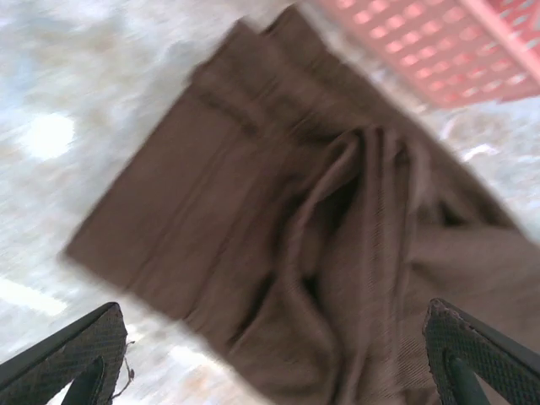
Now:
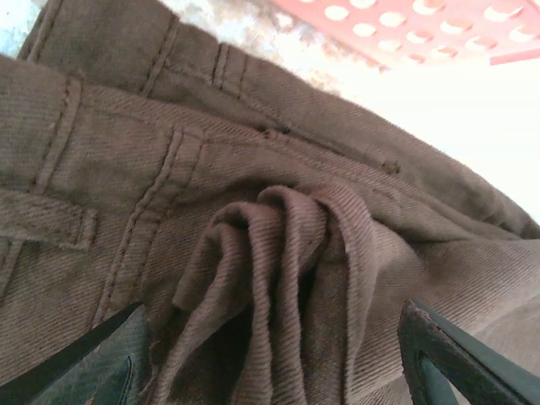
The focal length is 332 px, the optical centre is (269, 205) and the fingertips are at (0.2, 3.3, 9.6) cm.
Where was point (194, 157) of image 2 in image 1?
[325, 112]
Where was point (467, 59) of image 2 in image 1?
[485, 98]
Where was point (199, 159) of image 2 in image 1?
[327, 113]
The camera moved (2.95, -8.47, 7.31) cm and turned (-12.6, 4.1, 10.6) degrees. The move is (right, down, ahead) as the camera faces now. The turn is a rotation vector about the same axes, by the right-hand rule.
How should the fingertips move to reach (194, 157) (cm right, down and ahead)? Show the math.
Match in image 1: (325, 112)
Lens distortion: small
Without the rotation = (325, 112) rotated by (12.6, -4.1, -10.6) degrees = (278, 21)
Shift in y = 21 - 157 = -136 px
Pixels from centre = 21 - 205 = -184 px
Depth = (focal length * move down - pixels from centre * move ahead) / shift = (332 * (-8.47) - (-184) * 7.31) / (-136) = (-2812.04 - (-1345.04)) / (-136) = -1467 / (-136) = 10.8 cm
Right of the camera = (x - centre x) * depth / focal length = (194 - 269) * 10.8 / 332 = -2.4 cm
Down from the camera = (y - centre y) * depth / focal length = (157 - 205) * 10.8 / 332 = -1.6 cm
From the fingertips = (right, down, depth) - fingertips = (-2.4, -1.6, 10.8) - (0.2, 3.3, 9.6) = (-2.6, -4.9, 1.2) cm
Would closing now pinch that exact spot? no
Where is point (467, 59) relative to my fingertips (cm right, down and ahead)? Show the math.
Match in image 1: (485, 98)
Lens distortion: small
Without the rotation = (485, 98) rotated by (12.6, -4.1, -10.6) degrees = (443, -23)
Shift in y = -23 - 59 = -82 px
Pixels from centre = -23 - 205 = -228 px
Depth = (focal length * move down - pixels from centre * move ahead) / shift = (332 * (-8.47) - (-228) * 7.31) / (-82) = (-2812.04 - (-1666.68)) / (-82) = -1145.36 / (-82) = 14.0 cm
Right of the camera = (x - centre x) * depth / focal length = (467 - 269) * 14.0 / 332 = 8.3 cm
Down from the camera = (y - centre y) * depth / focal length = (59 - 205) * 14.0 / 332 = -6.2 cm
From the fingertips = (right, down, depth) - fingertips = (8.3, -6.2, 14.0) - (0.2, 3.3, 9.6) = (8.1, -9.5, 4.4) cm
Would closing now pinch that exact spot? no
